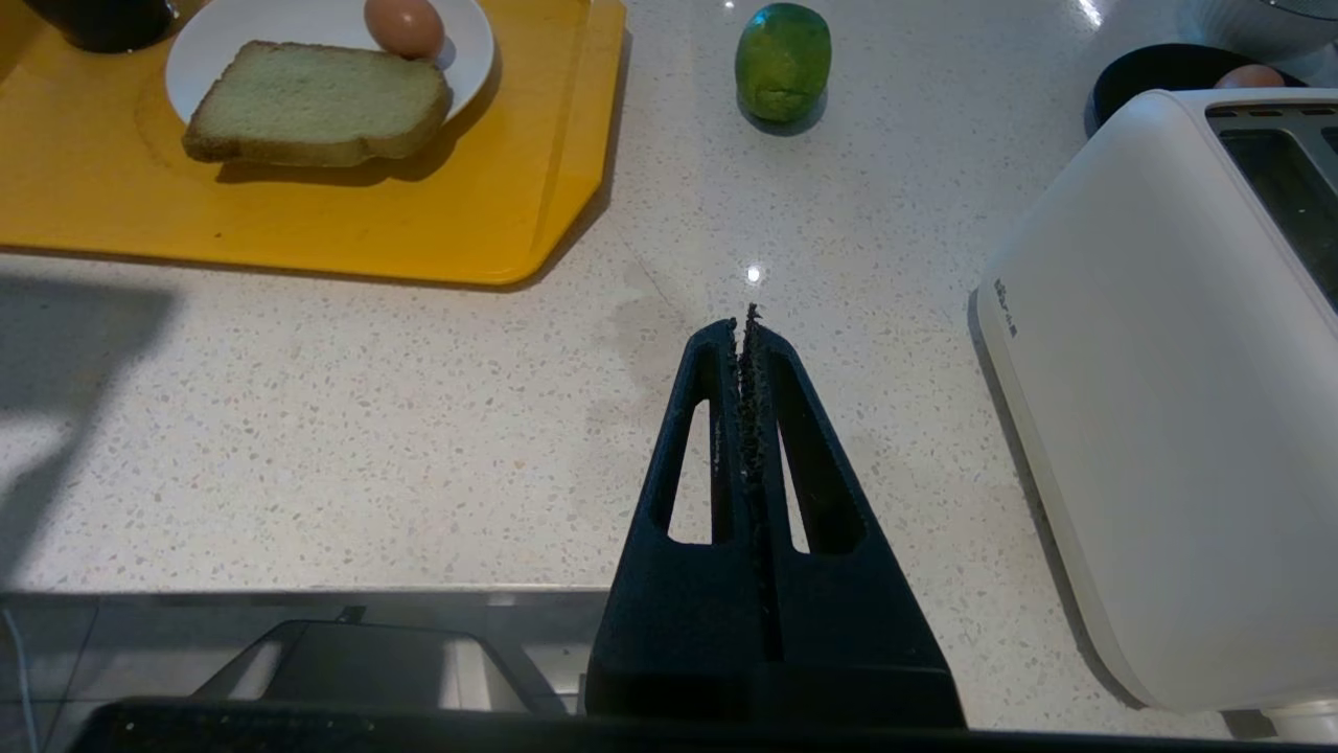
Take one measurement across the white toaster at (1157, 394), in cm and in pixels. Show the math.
Physical size ≈ 24.7 cm
Edge pixels: (1157, 87), (1157, 706)
Apparent size = 706 − 87 = 619 px
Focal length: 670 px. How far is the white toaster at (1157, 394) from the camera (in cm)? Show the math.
Distance from the camera = focal length × physical size ÷ apparent size = 670 × 24.7 ÷ 619 = 26.7 cm
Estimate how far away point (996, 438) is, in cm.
36.4
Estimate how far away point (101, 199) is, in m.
0.39
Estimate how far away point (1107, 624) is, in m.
0.29
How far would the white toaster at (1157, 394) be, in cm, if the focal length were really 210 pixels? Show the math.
Distance from the camera = focal length × physical size ÷ apparent size = 210 × 24.7 ÷ 619 = 8.4 cm
